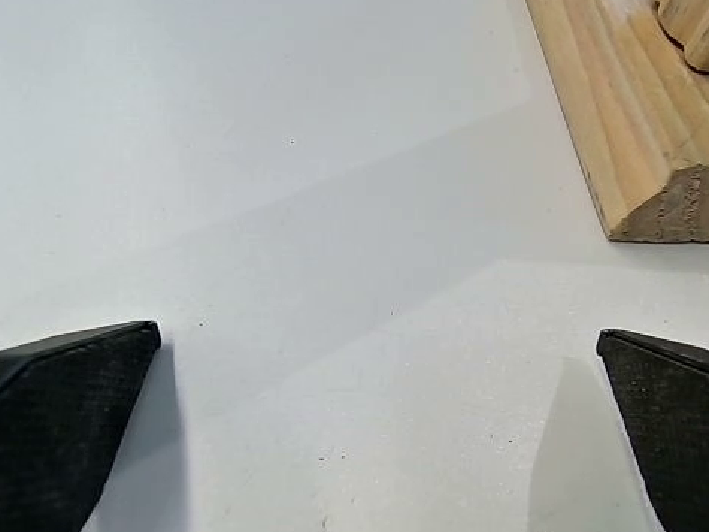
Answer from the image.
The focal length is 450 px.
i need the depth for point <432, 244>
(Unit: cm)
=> 11.4
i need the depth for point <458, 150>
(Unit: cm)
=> 13.2
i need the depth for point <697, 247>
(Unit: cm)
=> 11.3
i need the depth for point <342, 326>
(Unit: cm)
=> 10.2
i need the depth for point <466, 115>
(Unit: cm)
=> 14.0
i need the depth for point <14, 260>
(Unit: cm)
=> 10.9
